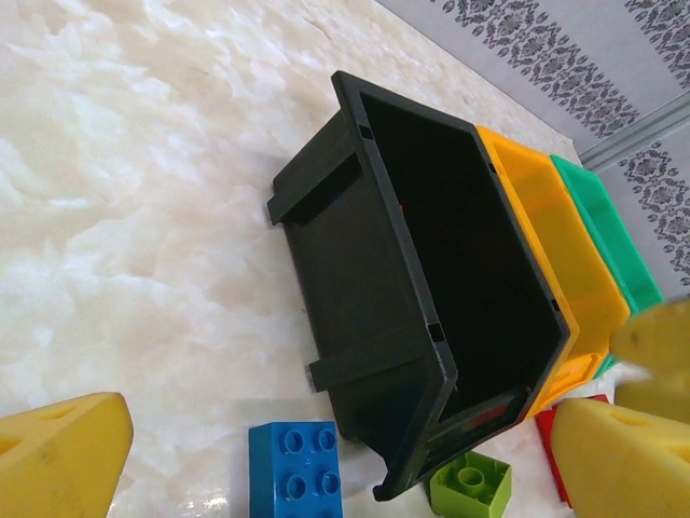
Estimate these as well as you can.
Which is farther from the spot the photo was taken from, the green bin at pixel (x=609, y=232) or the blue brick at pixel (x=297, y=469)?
The green bin, by depth.
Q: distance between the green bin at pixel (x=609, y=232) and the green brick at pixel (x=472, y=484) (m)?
The distance is about 0.311 m.
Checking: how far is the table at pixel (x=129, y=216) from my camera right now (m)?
Depth: 0.185 m.
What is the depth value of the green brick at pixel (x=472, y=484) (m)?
The green brick at pixel (x=472, y=484) sits about 0.218 m away.
